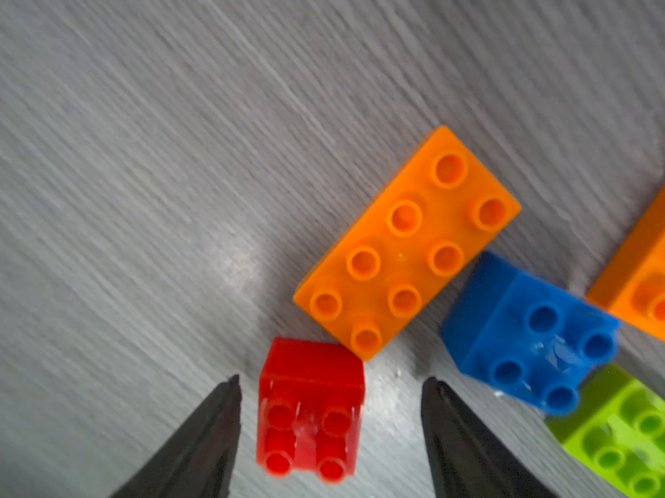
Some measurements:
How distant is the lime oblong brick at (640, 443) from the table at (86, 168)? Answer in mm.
193 mm
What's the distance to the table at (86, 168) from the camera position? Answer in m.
0.086 m
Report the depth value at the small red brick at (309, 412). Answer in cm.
8.6 cm
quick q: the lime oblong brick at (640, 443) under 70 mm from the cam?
No
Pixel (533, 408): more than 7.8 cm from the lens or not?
Yes
